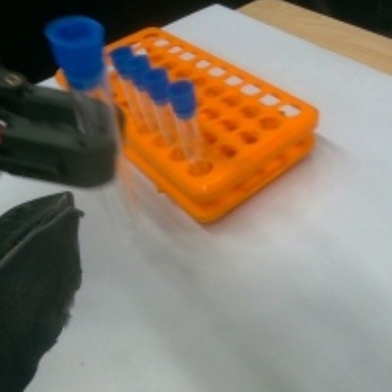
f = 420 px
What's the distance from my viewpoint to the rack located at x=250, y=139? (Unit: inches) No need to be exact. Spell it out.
twelve inches
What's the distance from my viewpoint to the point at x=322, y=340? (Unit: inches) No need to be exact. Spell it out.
ten inches
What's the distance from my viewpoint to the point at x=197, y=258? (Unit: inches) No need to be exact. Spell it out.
twelve inches
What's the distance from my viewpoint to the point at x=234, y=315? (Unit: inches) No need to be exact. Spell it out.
eleven inches
